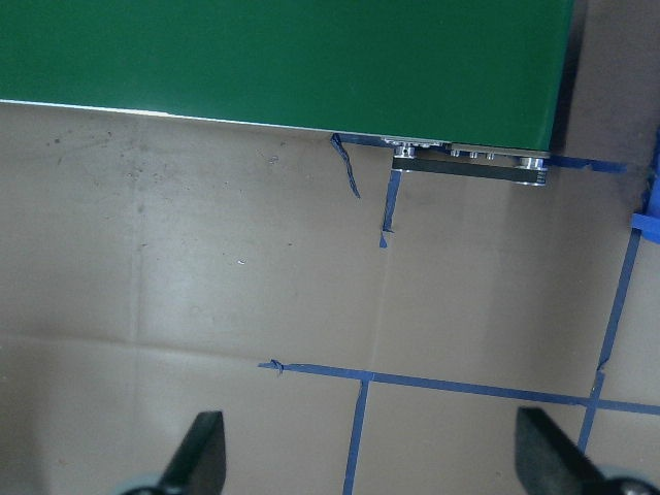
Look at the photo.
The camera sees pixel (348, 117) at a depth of 380 millimetres.
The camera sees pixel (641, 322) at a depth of 477 millimetres.
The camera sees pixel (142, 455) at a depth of 530 millimetres.
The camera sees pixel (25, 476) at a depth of 543 millimetres.
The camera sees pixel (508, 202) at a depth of 458 millimetres.
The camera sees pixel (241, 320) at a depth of 494 millimetres.
